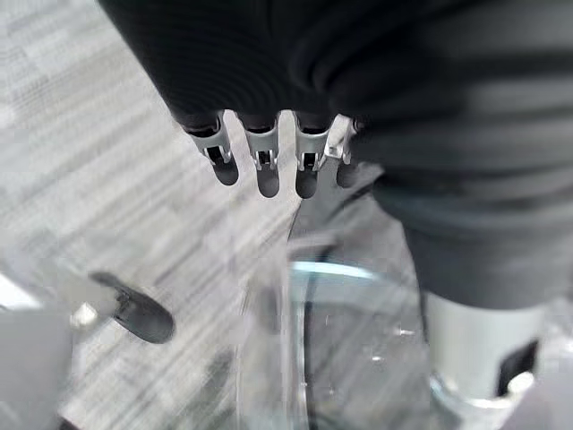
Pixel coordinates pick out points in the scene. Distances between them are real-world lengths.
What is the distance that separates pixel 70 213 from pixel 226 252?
289mm

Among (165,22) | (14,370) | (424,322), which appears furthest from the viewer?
(14,370)

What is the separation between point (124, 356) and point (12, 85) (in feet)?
1.77

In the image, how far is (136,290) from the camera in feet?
1.76

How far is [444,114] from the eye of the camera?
4.8 cm

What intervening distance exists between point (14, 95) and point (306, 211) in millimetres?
598

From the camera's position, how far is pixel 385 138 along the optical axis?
0.06 m

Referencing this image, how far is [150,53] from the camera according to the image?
2.73 inches

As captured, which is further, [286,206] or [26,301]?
[286,206]

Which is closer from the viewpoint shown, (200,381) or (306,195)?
(306,195)

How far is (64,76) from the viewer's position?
536mm

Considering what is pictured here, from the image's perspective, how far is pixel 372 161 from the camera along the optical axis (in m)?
0.07

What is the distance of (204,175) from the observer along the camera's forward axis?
59.3 centimetres

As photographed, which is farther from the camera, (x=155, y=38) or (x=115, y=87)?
(x=115, y=87)

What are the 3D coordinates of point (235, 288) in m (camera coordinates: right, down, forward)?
(-0.120, 0.119, 0.588)

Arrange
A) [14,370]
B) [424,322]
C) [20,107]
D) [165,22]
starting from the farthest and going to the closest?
[20,107]
[14,370]
[424,322]
[165,22]

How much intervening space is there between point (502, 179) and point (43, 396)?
0.885ft

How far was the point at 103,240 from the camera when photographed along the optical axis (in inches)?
20.83

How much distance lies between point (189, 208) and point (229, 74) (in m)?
0.54

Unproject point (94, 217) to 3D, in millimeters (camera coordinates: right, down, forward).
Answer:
(-373, -27, 529)

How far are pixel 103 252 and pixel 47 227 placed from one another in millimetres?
100

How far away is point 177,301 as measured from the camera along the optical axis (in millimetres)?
553

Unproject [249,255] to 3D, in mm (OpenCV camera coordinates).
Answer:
(-94, 53, 603)
